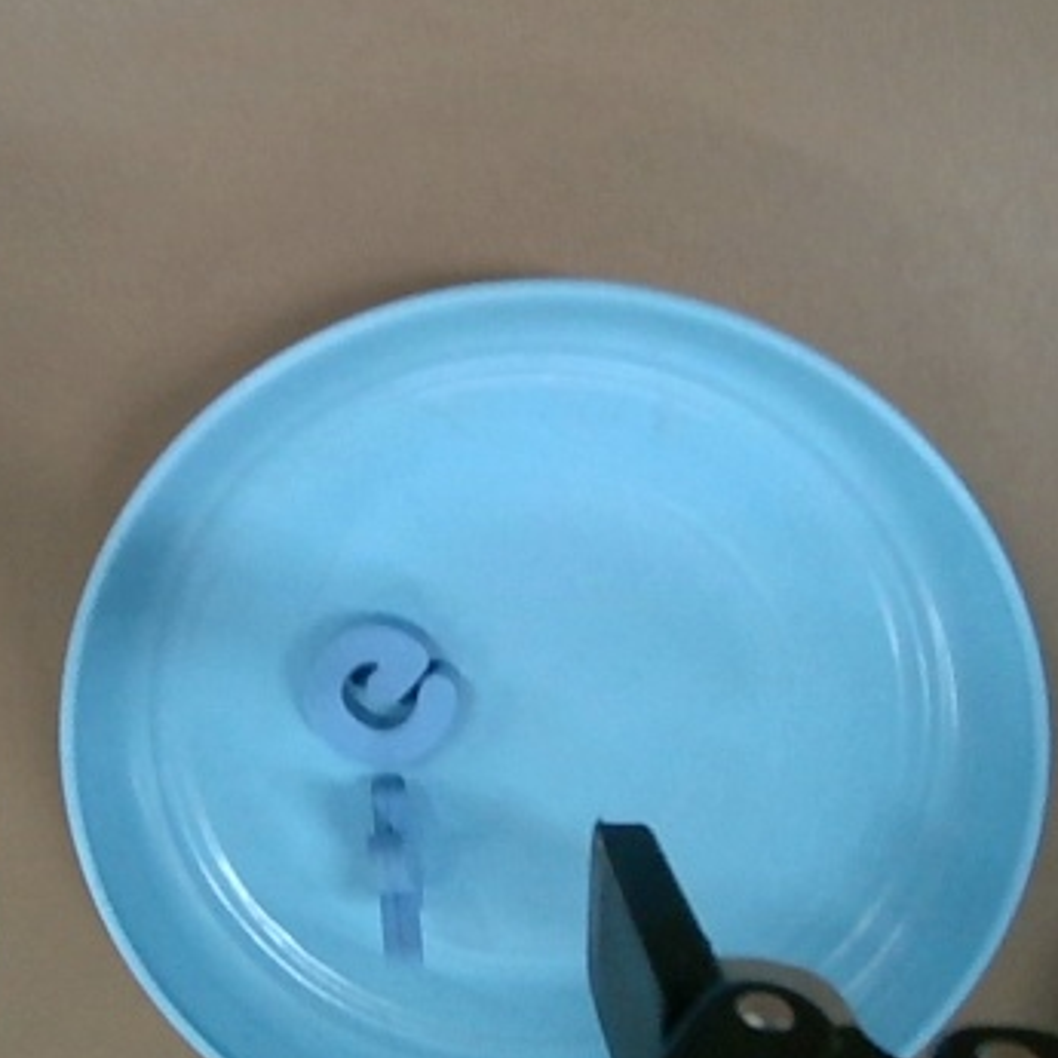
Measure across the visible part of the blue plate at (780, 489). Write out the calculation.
Actual span ~ 19.4 cm
Edge pixels: (78, 846), (1012, 576)
Span in the image = sqrt((1012 - 78)**2 + (846 - 576)**2) = 972 px
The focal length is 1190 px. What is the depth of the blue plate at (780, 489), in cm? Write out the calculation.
Depth = focal length * actual span / span in the image = 1190 * 19.4 / 972 = 23.8 cm
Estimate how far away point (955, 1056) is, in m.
0.101
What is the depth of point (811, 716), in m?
0.251
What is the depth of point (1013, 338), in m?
0.241
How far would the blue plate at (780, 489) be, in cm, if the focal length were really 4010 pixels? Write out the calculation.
Depth = focal length * actual span / span in the image = 4010 * 19.4 / 972 = 80.0 cm
